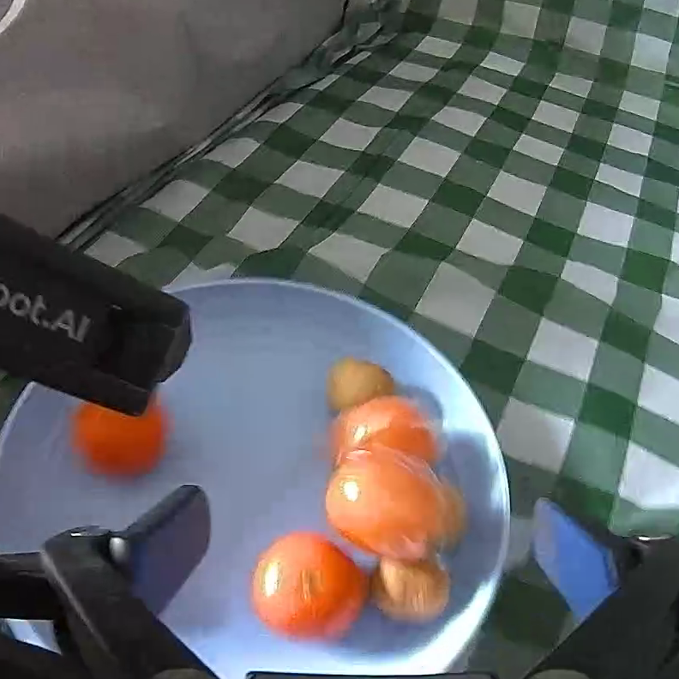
distance from camera to the plastic-wrapped orange located at [382, 500]? A rough figure will do.
209 mm.

How far off is the light blue plate located at [244, 403] from whoever took this picture? A rough figure will do.
270 mm.

Width of the plastic-wrapped orange located at [382, 500] please. A rough figure will do.
46 mm.

